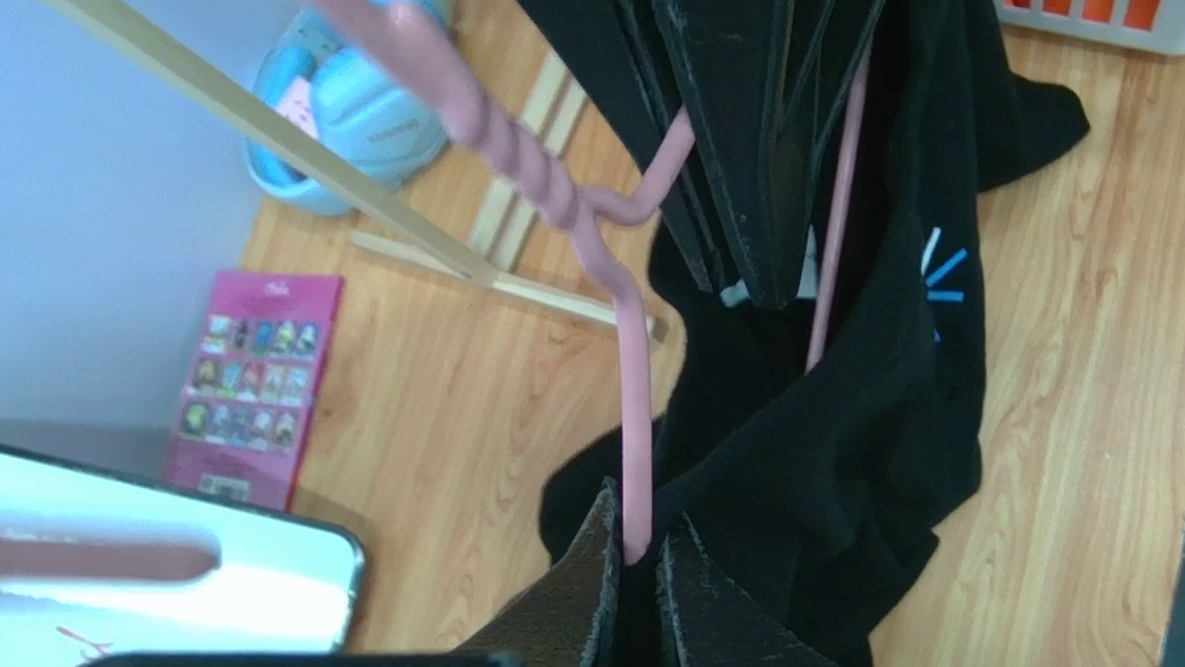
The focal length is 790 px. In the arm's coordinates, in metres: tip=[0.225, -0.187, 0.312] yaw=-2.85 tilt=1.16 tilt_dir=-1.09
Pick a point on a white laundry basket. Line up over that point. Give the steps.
White laundry basket: pixel (1083, 18)
Where the gripper would land: (873, 582)
Error right in the image ≈ 0.131 m
Error up in the image ≈ 0.290 m
Image right, in the arm's axes = (cos(yaw), sin(yaw)) = (cos(-2.85), sin(-2.85)) = (-0.958, -0.287)
Image up, in the arm's axes = (-sin(yaw), cos(yaw)) = (0.287, -0.958)
Move = error right × image right + error up × image up = 0.131 × (-0.958, -0.287) + 0.290 × (0.287, -0.958) = (-0.042, -0.315) m
Target = tip + move = (0.225, -0.187) + (-0.042, -0.315) = (0.183, -0.502) m
Distance to move = √((-0.042)² + (-0.315)²) = 0.318 m
Lined up before the move (within 0.02 m)? 0.318 ≥ 0.02, so no
